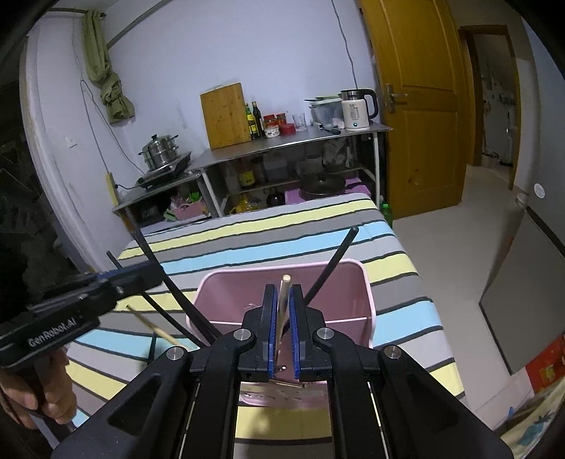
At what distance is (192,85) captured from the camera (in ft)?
3.940

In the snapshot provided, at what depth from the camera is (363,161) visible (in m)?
1.416

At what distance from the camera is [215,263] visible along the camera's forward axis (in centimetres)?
43.8

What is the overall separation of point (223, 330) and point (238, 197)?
1.493m

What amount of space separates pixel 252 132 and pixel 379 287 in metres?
1.398

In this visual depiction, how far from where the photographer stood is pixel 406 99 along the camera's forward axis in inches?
38.52

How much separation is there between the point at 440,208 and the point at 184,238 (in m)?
1.884

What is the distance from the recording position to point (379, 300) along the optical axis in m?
0.281

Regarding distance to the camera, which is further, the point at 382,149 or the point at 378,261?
the point at 382,149

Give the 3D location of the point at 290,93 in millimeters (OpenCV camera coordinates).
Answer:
(72, -1003, 1280)

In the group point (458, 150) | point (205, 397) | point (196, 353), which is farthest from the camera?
point (458, 150)

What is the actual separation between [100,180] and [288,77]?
1.470 metres

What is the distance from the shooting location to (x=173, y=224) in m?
1.306

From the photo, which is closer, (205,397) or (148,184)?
(205,397)

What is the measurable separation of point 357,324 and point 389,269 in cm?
20.6

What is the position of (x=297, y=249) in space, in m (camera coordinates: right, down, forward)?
(0.034, 0.025, 0.421)

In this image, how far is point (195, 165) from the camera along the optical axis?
1182 millimetres

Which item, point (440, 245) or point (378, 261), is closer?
point (378, 261)

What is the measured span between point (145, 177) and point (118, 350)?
3.955 ft

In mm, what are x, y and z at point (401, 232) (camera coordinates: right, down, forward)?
(865, -32, 1382)

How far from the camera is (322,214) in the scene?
1.646 feet

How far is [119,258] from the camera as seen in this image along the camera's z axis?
0.563 meters

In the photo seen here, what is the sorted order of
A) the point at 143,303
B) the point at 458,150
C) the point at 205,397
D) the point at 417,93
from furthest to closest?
the point at 458,150
the point at 417,93
the point at 143,303
the point at 205,397
